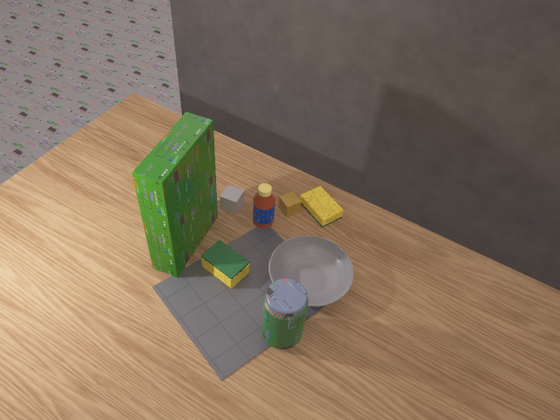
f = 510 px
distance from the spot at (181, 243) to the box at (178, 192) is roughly 6 inches
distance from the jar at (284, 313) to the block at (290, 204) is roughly 14 inches
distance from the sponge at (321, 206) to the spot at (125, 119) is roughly 25 inches
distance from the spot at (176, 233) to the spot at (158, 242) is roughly 2 inches
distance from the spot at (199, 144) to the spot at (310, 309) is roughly 16 inches
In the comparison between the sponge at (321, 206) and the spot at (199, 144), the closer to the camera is the spot at (199, 144).
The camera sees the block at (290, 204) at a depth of 47 inches.
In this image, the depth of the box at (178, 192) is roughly 37 inches.
